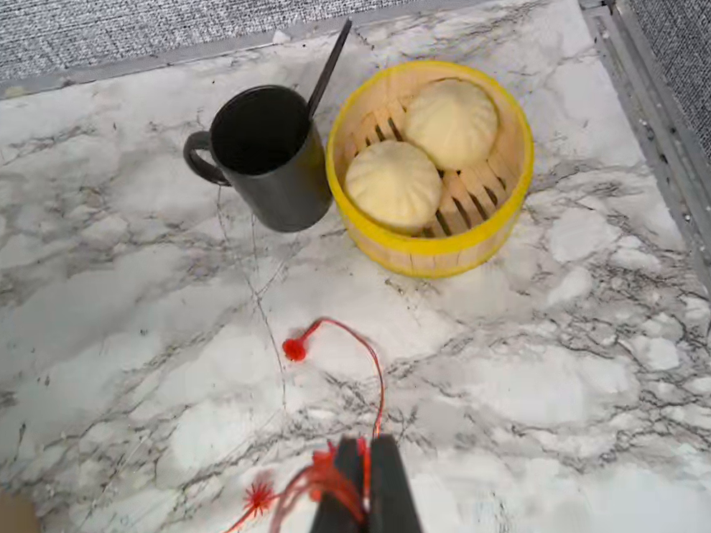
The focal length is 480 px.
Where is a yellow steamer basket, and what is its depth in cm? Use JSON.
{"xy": [429, 255], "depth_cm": 35.5}
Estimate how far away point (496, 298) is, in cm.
38.6
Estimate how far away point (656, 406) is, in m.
0.340
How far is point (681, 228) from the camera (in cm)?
39.9
